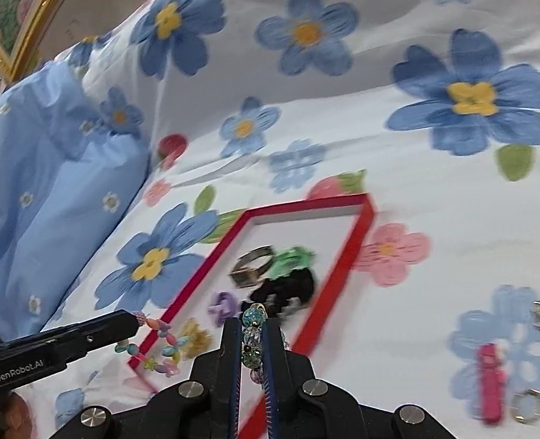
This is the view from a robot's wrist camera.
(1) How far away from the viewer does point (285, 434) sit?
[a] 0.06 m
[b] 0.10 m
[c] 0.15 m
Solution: [a] 0.06 m
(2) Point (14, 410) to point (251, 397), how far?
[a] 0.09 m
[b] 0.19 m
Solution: [b] 0.19 m
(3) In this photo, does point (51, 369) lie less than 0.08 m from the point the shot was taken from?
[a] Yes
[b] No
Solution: [b] No
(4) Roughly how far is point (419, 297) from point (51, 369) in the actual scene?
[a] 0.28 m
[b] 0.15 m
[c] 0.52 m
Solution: [a] 0.28 m
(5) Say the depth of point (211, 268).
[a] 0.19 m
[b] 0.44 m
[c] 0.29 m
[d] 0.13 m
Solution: [b] 0.44 m
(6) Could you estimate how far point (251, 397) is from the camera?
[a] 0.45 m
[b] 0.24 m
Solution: [b] 0.24 m
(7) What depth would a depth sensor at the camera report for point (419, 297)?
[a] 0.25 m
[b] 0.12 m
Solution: [a] 0.25 m
